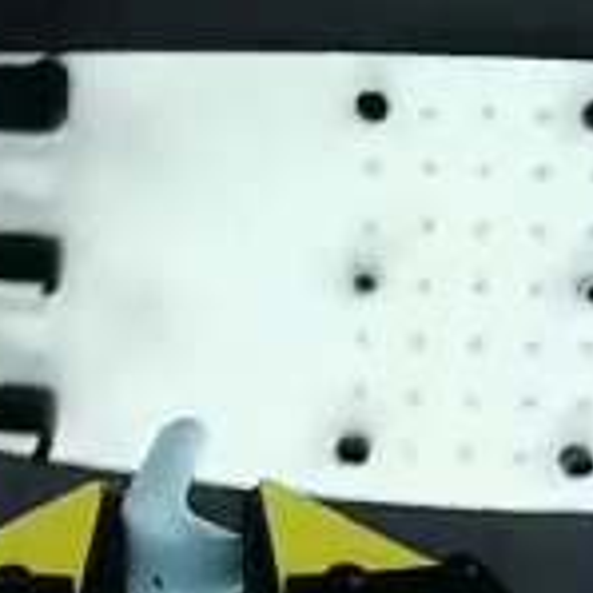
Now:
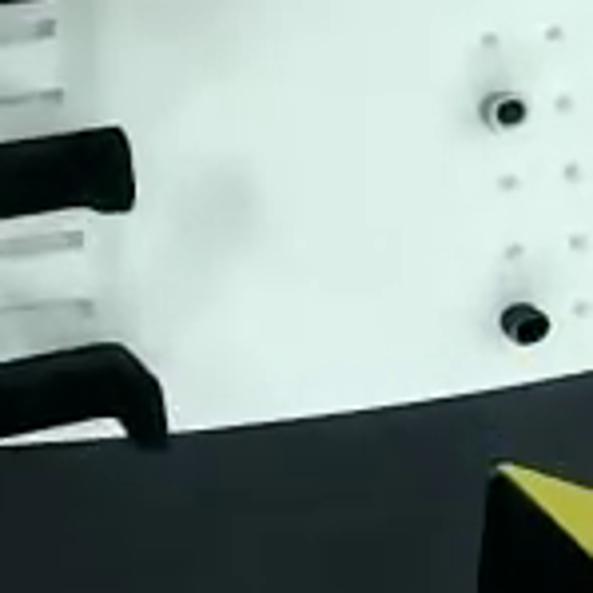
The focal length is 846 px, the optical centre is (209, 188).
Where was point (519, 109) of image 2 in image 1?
[381, 282]
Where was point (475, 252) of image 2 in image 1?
[323, 386]
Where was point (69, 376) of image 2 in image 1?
[6, 399]
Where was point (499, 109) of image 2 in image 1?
[362, 279]
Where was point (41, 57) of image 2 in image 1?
[39, 174]
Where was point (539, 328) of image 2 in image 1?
[362, 455]
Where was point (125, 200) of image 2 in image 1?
[52, 288]
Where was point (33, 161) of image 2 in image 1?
[10, 247]
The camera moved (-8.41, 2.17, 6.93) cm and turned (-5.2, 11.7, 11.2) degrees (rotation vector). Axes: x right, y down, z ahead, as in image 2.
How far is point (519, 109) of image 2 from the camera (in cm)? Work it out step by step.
Match in image 1: (381, 282)
Lens distortion: too large to triangulate
Depth by eye ≈ 21.5 cm
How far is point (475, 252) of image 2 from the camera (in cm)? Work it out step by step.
Match in image 1: (323, 386)
Lens distortion: too large to triangulate
Depth by eye ≈ 22.8 cm
